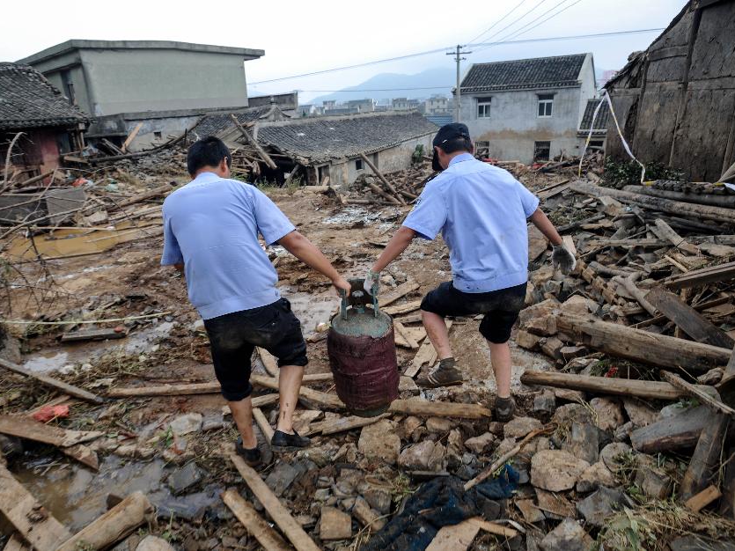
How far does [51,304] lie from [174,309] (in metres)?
1.99

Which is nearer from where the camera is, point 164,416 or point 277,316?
point 277,316

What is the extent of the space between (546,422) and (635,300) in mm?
1985

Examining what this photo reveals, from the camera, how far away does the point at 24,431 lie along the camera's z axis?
358 cm

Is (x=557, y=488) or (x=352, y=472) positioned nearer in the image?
(x=557, y=488)

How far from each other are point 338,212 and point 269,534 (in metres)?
11.6

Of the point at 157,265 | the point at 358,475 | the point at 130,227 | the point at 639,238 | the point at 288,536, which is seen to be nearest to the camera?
the point at 288,536

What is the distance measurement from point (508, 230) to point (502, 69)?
3383 cm

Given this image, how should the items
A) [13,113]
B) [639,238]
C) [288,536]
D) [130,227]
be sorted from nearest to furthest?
[288,536]
[639,238]
[130,227]
[13,113]

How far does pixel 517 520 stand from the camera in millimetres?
2530

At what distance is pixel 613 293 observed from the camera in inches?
189

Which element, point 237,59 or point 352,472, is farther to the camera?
point 237,59

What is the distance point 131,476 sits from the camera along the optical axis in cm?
333

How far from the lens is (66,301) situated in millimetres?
6944

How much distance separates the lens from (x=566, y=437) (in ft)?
9.85

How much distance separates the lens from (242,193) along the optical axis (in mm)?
2806

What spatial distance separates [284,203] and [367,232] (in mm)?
5114

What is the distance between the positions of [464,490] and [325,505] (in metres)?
0.87

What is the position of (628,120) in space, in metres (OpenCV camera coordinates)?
(6.18, -3.67, 10.61)

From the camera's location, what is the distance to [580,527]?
2367mm

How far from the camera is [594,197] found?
877 centimetres

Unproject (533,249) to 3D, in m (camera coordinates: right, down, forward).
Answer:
(2.64, -0.41, 7.11)

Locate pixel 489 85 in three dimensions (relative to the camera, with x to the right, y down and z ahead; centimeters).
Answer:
(859, -1333, 3149)
